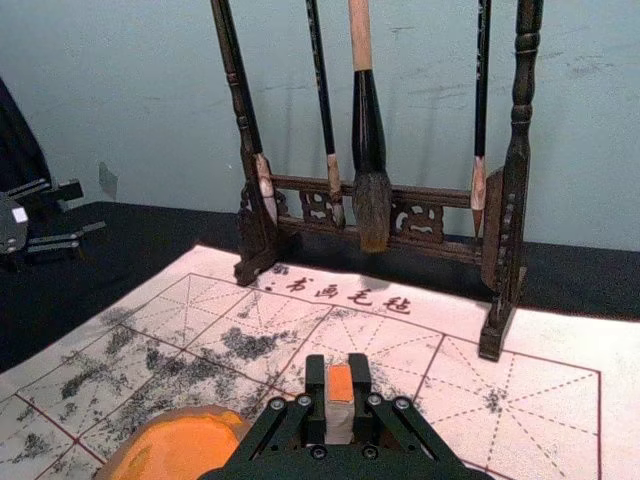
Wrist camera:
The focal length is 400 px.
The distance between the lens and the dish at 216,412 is 0.258 m.
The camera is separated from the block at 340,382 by 0.143 m.
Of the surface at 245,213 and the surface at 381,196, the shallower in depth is the surface at 381,196.
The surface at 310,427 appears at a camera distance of 0.133 m.
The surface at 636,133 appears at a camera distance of 0.325 m.
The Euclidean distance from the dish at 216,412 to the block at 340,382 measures 0.151 m.
